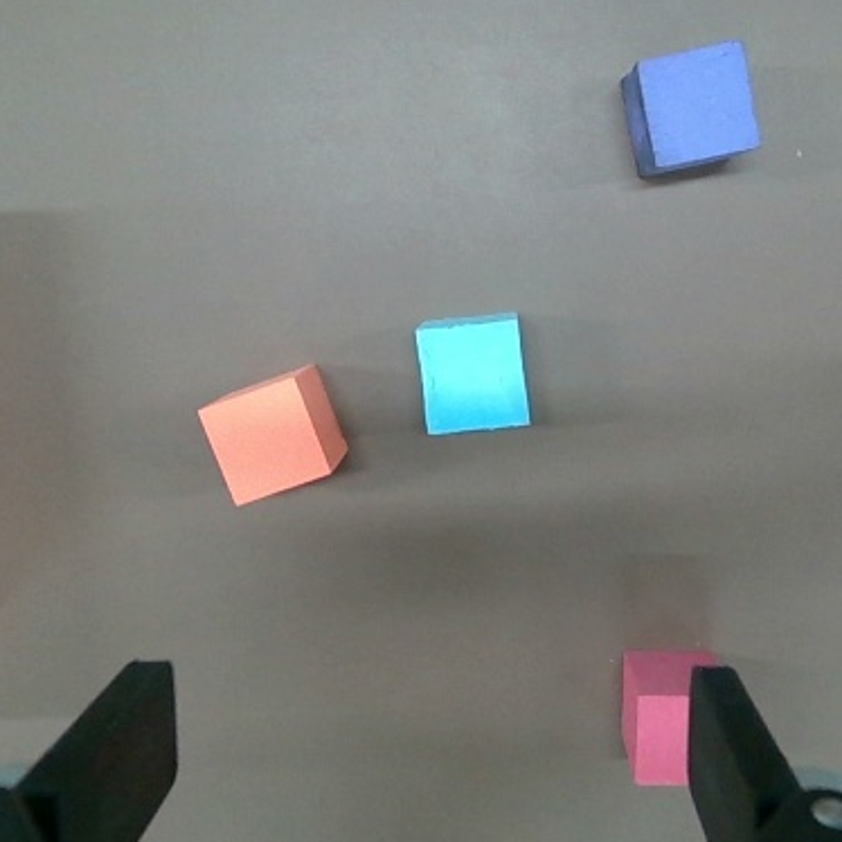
In the tool frame, the up-or-down offset from the tool line to the grainy sky-blue foam cube at (471,356) is 33 mm up.
Along the tool axis, the orange cube at (275,435) sits beyond the tool tip by 329 mm.
The orange cube at (275,435) is positioned to the gripper's left.
In this image, the depth of the grainy sky-blue foam cube at (471,356) is roughly 489 mm.
